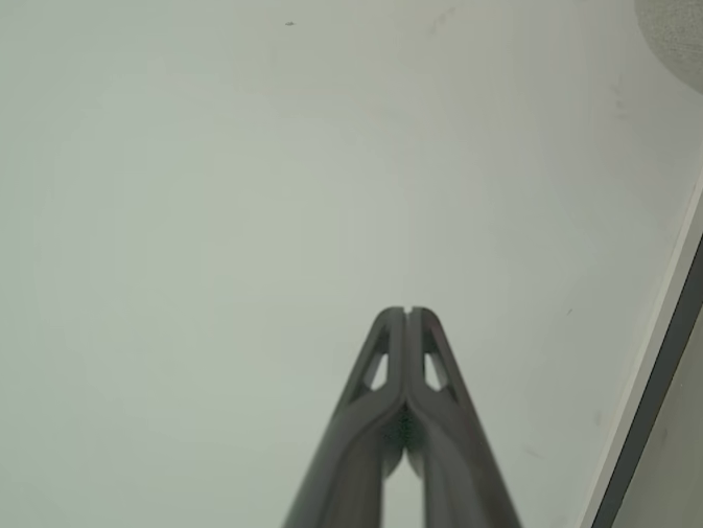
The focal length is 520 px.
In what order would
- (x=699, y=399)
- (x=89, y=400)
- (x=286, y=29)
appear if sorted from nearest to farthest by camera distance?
(x=286, y=29) < (x=699, y=399) < (x=89, y=400)

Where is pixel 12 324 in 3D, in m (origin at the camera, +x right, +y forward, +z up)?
(-0.479, 0.762, -0.087)

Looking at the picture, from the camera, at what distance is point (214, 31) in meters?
0.595

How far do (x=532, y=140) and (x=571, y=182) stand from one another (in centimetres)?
7.8

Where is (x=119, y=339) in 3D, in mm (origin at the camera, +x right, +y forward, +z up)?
(-332, 764, -110)

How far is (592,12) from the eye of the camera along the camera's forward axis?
1.813 feet

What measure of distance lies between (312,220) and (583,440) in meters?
0.569

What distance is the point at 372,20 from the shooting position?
0.577m

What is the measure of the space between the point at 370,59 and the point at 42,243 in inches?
19.22

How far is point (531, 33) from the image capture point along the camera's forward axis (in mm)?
567

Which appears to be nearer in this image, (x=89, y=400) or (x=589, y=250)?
(x=589, y=250)

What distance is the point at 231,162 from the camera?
652mm

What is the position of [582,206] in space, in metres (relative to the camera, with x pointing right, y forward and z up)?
(0.301, 0.639, 0.076)

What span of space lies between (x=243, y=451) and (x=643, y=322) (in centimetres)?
66.0

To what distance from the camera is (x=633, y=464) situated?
79.7 centimetres

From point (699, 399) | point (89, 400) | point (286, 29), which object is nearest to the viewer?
point (286, 29)

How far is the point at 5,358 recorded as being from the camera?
2.579 feet

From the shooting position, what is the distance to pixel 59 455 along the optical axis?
858mm

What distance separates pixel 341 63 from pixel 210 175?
212mm

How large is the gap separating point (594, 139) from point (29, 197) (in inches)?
28.07

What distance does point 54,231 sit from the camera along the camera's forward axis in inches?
27.70

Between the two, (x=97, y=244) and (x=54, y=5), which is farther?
(x=97, y=244)

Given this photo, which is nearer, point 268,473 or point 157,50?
point 157,50
